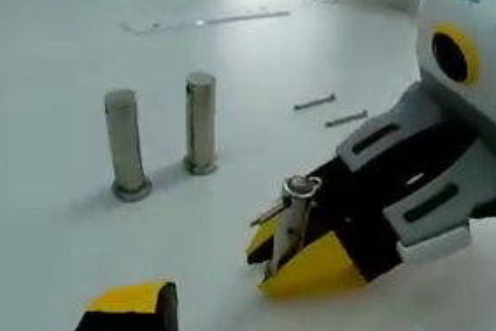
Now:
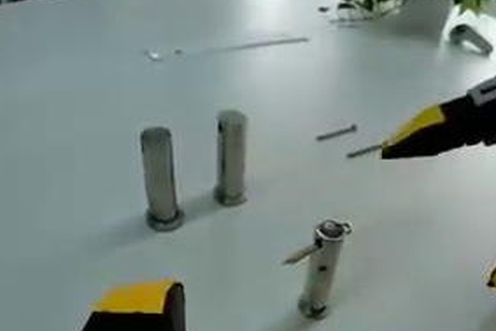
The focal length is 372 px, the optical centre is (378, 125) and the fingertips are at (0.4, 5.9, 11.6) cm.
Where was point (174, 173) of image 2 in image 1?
[139, 142]
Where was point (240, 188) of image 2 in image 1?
[210, 156]
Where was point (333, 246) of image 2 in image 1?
[303, 204]
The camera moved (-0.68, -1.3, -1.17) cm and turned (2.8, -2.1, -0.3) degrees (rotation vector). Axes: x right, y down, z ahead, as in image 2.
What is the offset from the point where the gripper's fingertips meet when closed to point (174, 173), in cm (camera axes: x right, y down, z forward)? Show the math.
In image 1: (139, 142)
Lens distortion: too large to triangulate
Depth by eye ~ 20.3 cm
Right of the camera ~ -12.6 cm
Down from the camera ~ 3.0 cm
Offset = (right, down, depth) - fingertips = (-12.6, 3.0, 20.3) - (0.4, 5.9, 11.6) = (-13.0, -2.9, 8.7) cm
Would closing now pinch that exact spot? no
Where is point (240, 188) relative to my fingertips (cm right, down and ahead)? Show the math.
In image 1: (210, 156)
Lens distortion: too large to triangulate
Depth by eye ~ 24.8 cm
Right of the camera ~ -9.8 cm
Down from the camera ~ 4.4 cm
Offset = (right, down, depth) - fingertips = (-9.8, 4.4, 24.8) - (0.4, 5.9, 11.6) = (-10.2, -1.5, 13.2) cm
Would closing now pinch that exact spot? no
